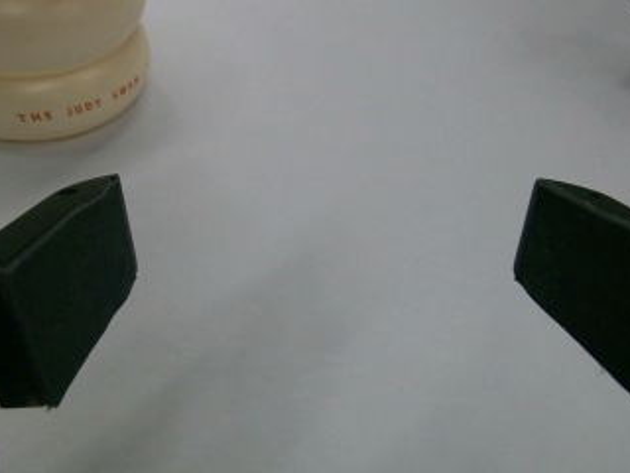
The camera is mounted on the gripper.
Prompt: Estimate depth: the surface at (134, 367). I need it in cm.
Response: 14.1 cm

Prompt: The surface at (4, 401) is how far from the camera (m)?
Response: 0.064 m

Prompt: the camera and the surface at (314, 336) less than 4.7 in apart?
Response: No

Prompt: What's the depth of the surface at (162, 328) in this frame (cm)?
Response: 15.1 cm

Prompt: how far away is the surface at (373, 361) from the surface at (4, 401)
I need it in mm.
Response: 125 mm

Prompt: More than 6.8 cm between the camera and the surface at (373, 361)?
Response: Yes

